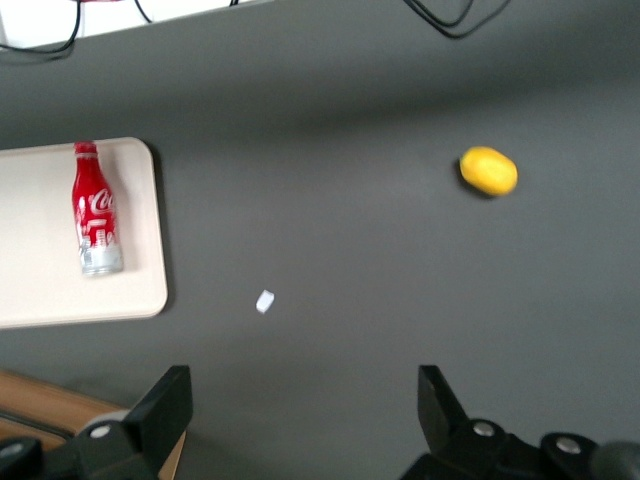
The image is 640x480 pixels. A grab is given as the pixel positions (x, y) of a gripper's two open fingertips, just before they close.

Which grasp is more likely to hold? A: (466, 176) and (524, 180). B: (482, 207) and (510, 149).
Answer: B

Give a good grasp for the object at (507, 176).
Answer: [[471, 193], [500, 150]]

